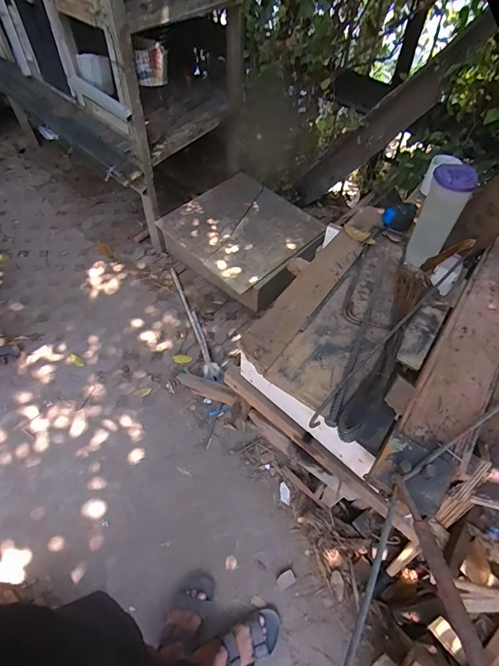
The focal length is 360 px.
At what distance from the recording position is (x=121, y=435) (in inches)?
54.50

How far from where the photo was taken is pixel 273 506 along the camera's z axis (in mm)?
1234

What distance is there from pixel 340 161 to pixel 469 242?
1.035m

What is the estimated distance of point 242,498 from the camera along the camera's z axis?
126.6 cm

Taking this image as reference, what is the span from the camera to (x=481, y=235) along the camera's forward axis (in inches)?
31.47

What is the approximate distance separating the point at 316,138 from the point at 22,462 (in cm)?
179.1

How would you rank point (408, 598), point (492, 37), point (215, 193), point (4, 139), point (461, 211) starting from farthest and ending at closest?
point (4, 139) > point (215, 193) > point (492, 37) > point (408, 598) > point (461, 211)

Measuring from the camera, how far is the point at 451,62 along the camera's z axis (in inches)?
45.74

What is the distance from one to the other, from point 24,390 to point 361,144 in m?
1.720

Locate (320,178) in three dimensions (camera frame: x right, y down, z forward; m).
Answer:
(0.346, -0.752, 1.748)

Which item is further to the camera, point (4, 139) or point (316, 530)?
point (4, 139)

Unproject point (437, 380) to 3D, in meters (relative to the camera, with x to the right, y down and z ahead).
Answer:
(0.337, 0.085, 0.645)

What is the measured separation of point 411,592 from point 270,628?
1.374 ft

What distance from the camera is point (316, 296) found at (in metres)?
0.803

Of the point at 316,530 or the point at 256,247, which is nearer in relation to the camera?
the point at 316,530

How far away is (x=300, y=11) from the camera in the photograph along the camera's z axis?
3.997ft

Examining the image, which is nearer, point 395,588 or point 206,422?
point 395,588

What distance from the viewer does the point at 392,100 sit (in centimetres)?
138.1

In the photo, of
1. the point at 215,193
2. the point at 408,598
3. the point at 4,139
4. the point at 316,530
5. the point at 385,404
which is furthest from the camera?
the point at 4,139

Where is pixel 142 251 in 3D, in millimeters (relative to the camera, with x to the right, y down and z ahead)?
(-553, -420, 1853)

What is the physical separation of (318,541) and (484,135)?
4.950ft

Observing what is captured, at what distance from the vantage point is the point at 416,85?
1294 mm

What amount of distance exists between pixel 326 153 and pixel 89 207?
4.312ft
